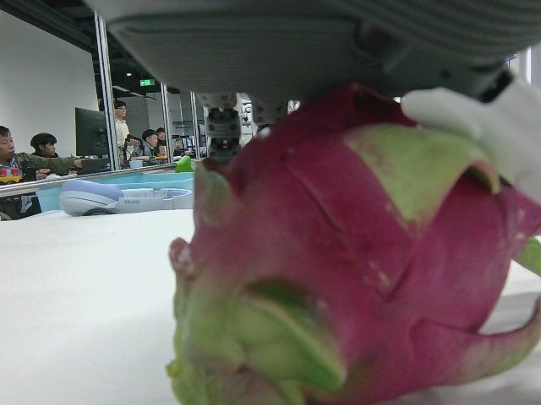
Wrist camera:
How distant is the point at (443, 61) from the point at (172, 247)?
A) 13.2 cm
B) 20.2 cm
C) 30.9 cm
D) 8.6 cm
D
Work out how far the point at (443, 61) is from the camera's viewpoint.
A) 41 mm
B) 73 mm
B
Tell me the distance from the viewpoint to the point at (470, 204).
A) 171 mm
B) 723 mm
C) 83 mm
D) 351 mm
C
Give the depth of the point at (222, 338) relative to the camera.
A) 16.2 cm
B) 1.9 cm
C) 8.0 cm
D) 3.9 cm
C
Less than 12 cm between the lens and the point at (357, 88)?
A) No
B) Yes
B
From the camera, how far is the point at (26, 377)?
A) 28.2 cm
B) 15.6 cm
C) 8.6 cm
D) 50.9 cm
B
